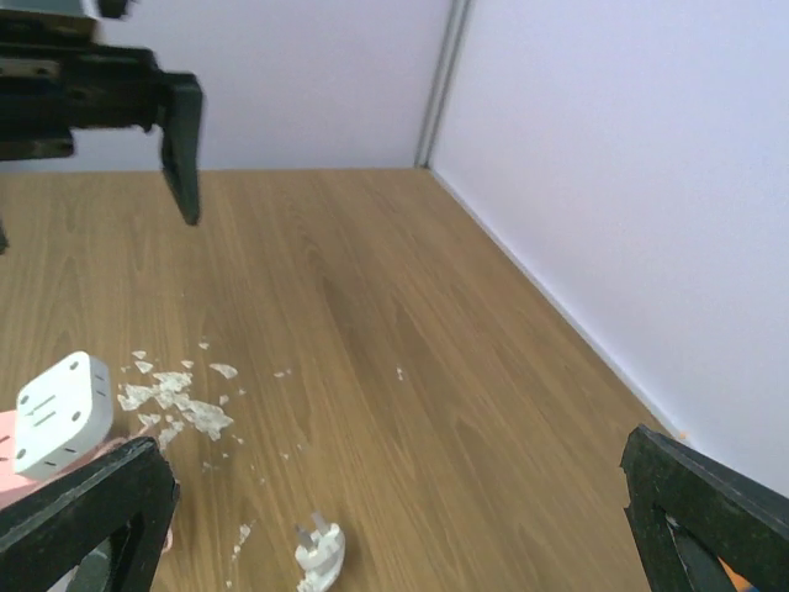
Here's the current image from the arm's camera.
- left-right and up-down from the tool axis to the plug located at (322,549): Left 5 centimeters, down 22 centimeters.
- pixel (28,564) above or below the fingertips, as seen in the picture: Below.
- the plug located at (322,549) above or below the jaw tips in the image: Below.
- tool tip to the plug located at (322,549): 27 centimeters.
